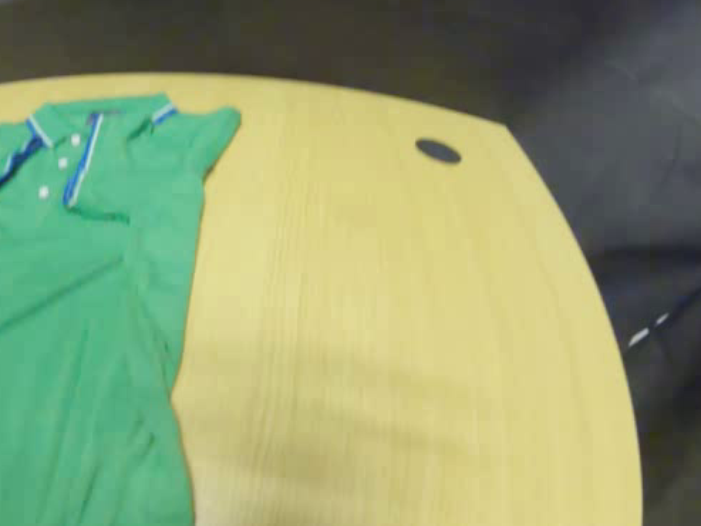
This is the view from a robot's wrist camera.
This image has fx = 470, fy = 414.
Checking: how far is point (563, 250) from my camera right now? Reply in plain English. -> The camera is 42.8 cm from point (563, 250).
In this image, which is closer: point (390, 144) or point (297, 178)? Reply in plain English. -> Pretty sure it's point (297, 178).
Depth reading at point (290, 350)? Reply in plain English. -> The camera is 26.3 cm from point (290, 350).
Give me the depth of point (225, 437). Reply in plain English. -> Roughly 21.3 cm.
